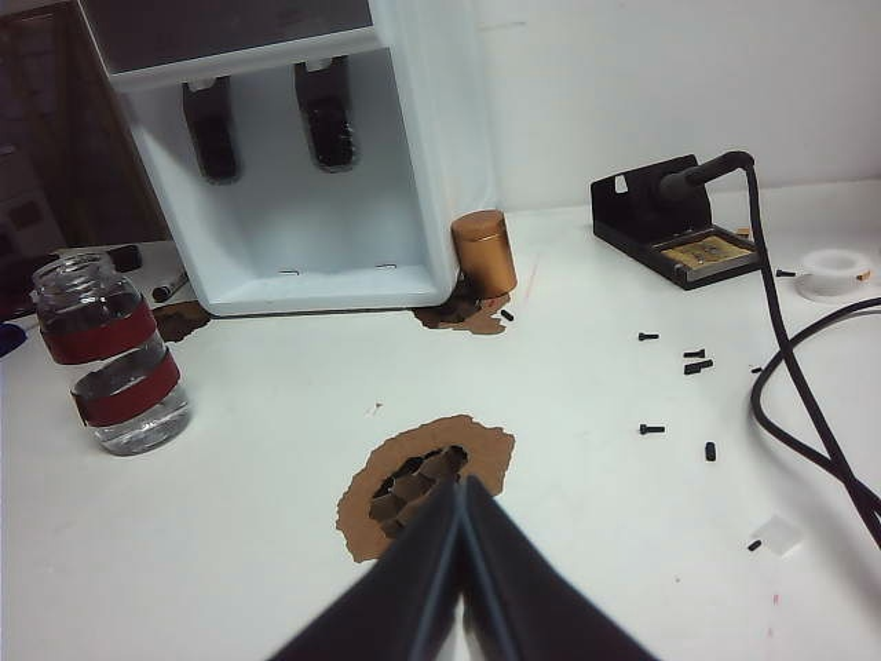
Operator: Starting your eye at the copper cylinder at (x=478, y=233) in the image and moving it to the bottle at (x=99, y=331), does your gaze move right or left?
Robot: Left.
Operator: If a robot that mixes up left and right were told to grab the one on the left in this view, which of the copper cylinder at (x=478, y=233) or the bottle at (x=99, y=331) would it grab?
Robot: The copper cylinder.
